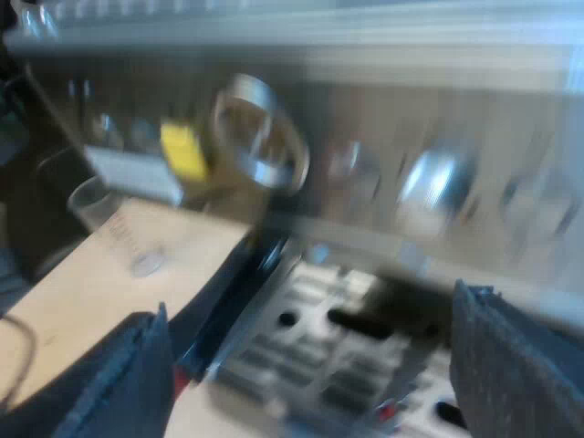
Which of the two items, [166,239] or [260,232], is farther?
[166,239]

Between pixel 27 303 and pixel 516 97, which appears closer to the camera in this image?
pixel 516 97

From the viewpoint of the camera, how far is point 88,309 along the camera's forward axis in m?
0.628

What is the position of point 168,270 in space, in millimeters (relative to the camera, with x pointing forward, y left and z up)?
(638, 151, -48)

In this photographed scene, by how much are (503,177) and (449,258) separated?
94 millimetres

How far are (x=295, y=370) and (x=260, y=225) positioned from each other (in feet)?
0.439

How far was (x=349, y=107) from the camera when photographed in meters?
0.315

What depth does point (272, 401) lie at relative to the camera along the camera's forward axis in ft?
1.332

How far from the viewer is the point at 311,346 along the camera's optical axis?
1.406 feet

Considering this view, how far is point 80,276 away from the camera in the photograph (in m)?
0.681

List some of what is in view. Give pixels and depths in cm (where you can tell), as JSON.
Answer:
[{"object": "measuring glass", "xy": [100, 210]}, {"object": "round gauge", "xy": [260, 137]}, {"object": "tray grate", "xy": [310, 356], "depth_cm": 42.2}, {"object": "wooden table", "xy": [82, 301], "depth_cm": 64.2}]

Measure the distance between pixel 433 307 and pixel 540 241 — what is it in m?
0.120

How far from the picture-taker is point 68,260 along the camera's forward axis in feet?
2.345

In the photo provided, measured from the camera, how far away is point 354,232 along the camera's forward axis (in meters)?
0.417

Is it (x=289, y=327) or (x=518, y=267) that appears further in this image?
(x=289, y=327)

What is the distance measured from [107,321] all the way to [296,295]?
0.246 meters

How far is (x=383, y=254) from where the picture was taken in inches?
16.49

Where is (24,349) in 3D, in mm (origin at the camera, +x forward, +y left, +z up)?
(613, 301, -131)
